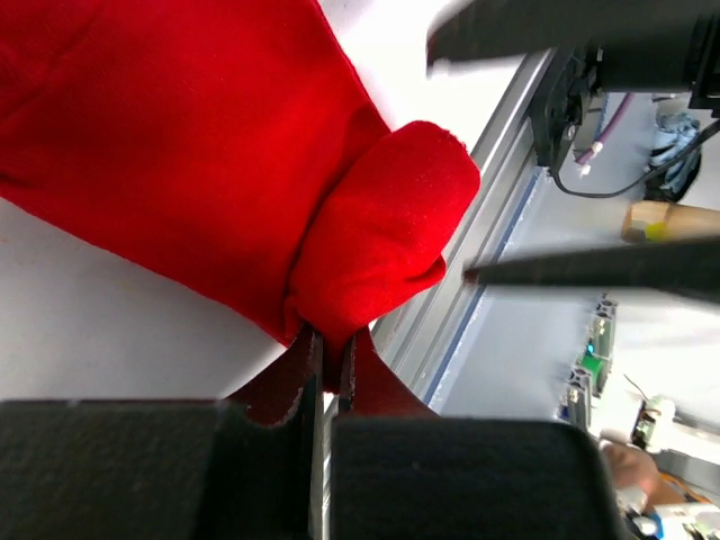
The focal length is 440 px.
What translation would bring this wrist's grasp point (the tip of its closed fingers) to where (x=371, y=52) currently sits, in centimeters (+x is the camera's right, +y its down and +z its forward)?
(1.1, -9.4, 0.3)

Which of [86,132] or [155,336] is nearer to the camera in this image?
[86,132]

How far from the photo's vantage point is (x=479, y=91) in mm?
219

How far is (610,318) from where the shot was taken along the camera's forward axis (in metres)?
0.693

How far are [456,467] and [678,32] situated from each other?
335mm

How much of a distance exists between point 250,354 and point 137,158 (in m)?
0.073

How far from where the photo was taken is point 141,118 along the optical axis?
92 millimetres

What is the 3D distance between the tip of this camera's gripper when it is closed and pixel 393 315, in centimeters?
6.3

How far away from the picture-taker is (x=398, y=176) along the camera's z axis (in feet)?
0.435

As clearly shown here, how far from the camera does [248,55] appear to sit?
0.107 metres

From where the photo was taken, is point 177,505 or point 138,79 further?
point 138,79

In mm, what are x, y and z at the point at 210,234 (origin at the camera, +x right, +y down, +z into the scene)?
(-37, -10, 111)

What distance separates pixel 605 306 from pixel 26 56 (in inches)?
29.82

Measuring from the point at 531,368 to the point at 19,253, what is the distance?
44.9 cm

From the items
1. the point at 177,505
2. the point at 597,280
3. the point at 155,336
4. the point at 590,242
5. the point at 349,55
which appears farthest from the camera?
the point at 590,242

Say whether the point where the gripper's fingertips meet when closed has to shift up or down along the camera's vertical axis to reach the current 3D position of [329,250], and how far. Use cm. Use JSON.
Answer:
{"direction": "up", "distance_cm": 2.4}

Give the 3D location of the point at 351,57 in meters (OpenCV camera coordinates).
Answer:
(-0.002, -0.071, 0.145)

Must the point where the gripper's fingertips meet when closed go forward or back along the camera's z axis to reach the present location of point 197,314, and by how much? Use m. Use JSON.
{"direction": "back", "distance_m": 0.024}

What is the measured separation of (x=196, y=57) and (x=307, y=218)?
5.4cm

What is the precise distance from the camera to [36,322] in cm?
9.4

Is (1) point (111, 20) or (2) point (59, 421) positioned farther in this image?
(1) point (111, 20)

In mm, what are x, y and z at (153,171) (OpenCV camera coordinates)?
(-46, -23, 98)

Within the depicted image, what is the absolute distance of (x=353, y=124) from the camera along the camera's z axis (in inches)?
5.57

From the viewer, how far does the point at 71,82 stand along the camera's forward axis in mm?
81

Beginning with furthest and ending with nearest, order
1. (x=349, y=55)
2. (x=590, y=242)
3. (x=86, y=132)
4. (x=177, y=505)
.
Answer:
(x=590, y=242), (x=349, y=55), (x=86, y=132), (x=177, y=505)

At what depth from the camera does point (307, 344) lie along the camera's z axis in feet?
0.370
